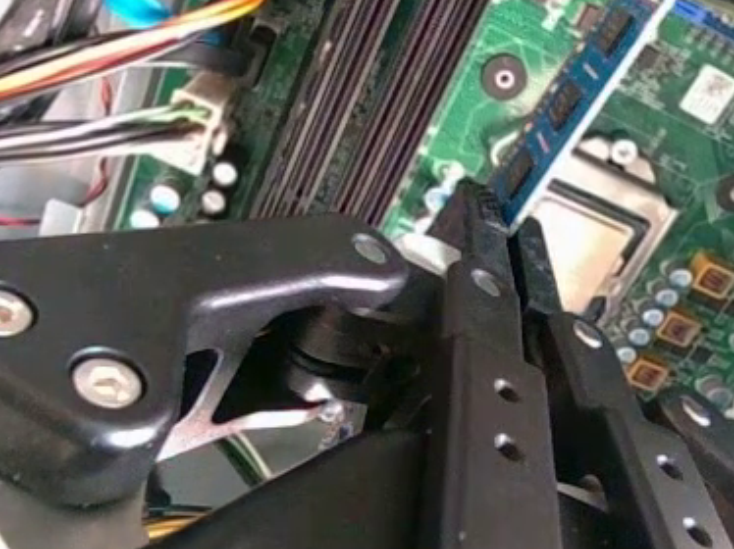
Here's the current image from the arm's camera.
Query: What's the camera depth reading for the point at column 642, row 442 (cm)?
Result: 9.5 centimeters
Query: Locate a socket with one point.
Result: column 589, row 228
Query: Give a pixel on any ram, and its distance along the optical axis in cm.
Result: column 589, row 83, 15.0 centimeters
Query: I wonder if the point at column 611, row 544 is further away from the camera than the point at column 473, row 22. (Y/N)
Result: N
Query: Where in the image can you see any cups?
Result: I can't see the cups here.
